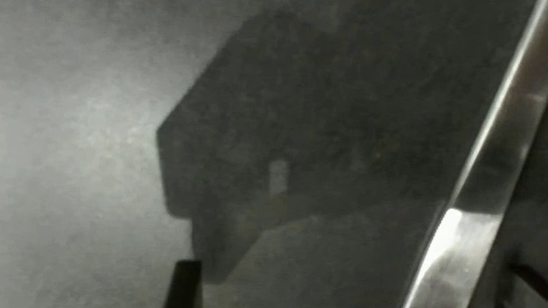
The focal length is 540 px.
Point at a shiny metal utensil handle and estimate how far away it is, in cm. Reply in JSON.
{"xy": [454, 275], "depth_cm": 16.2}
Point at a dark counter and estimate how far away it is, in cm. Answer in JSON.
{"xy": [24, 180], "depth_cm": 15.7}
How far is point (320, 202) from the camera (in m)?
0.154
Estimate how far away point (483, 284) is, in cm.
16.3
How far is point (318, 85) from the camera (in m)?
0.137
